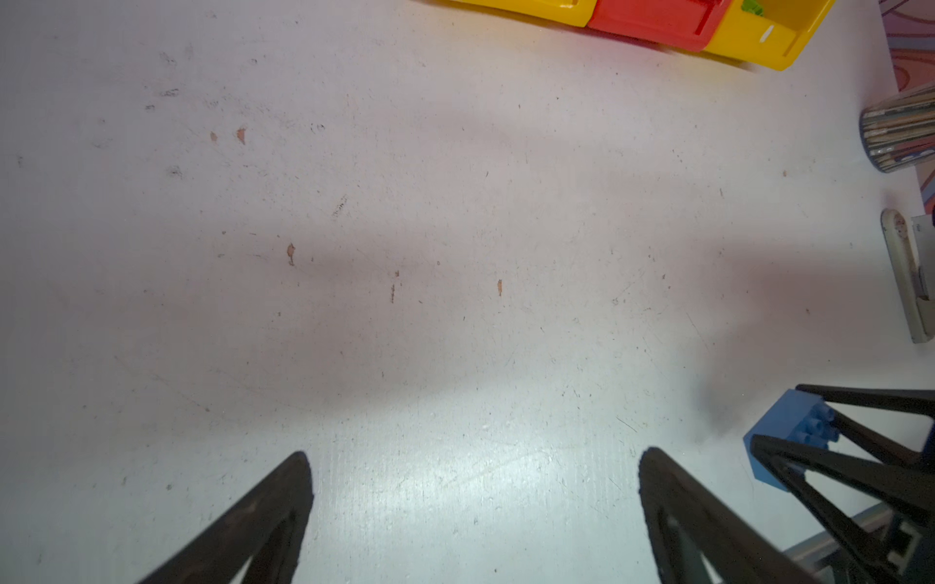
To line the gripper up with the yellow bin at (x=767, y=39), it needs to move 0.263 metres right.
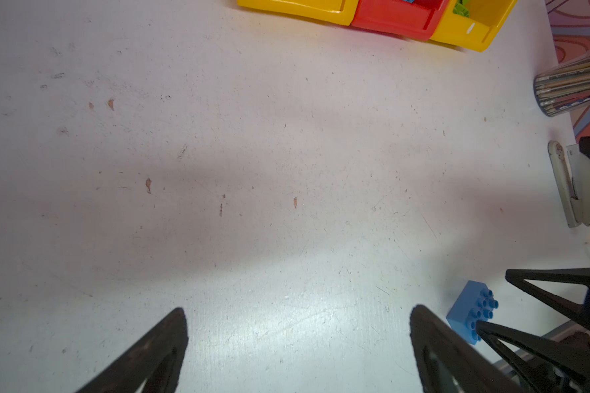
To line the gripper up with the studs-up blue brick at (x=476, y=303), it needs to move 0.218 metres right.
